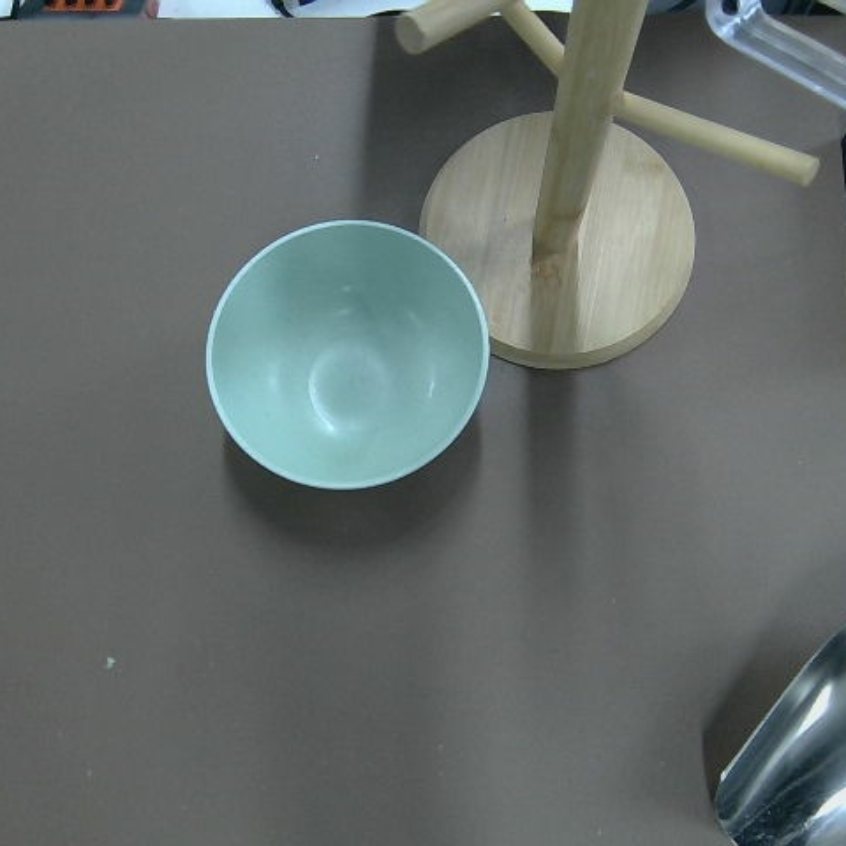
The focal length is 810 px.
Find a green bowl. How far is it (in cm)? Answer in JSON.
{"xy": [349, 335], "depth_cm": 43.7}
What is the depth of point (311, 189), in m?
0.474
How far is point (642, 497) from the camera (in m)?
0.422
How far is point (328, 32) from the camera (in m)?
0.500
